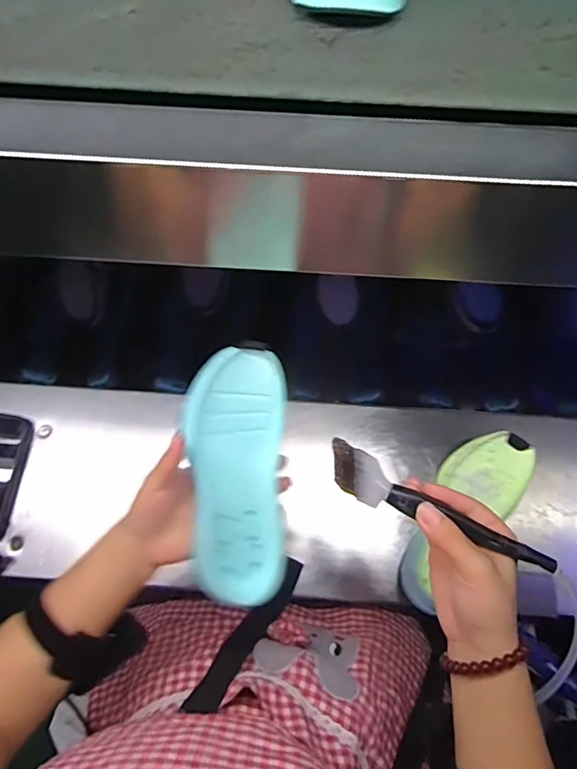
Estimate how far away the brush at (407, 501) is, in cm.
35.8
